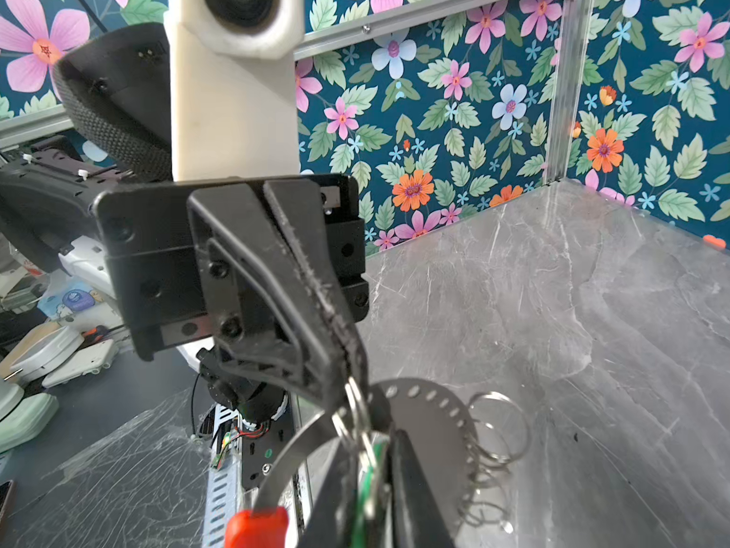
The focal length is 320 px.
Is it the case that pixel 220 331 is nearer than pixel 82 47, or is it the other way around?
pixel 220 331

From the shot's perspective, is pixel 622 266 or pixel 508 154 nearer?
pixel 622 266

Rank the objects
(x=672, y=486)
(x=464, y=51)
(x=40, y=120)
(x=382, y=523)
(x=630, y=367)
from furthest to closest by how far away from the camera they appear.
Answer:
(x=464, y=51) → (x=40, y=120) → (x=630, y=367) → (x=672, y=486) → (x=382, y=523)

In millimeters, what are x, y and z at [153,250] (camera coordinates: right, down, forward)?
(-72, -8, 110)

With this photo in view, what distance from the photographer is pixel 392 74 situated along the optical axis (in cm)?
59.4

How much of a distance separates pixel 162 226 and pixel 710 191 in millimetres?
773

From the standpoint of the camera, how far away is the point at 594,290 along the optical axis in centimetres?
49.8

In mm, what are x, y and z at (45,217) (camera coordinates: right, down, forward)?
(-261, -44, 266)

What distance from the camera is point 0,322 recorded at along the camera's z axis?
0.962 meters

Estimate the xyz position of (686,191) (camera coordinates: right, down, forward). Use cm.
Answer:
(57.2, -13.8, 54.4)

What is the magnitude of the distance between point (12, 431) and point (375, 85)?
80.4cm

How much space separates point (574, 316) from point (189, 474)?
57.9 centimetres

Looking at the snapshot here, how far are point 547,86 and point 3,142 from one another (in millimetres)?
975

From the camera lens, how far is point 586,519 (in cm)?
31.0

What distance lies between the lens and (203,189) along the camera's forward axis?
4.22 inches

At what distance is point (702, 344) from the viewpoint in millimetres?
400

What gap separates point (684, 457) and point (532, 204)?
50.5 centimetres

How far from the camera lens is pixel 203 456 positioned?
44.6cm

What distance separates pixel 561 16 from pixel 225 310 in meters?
0.841

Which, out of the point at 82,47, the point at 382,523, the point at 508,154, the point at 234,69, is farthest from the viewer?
the point at 508,154

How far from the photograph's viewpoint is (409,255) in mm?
673

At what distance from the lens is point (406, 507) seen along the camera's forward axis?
6.3cm

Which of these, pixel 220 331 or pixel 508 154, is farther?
pixel 508 154
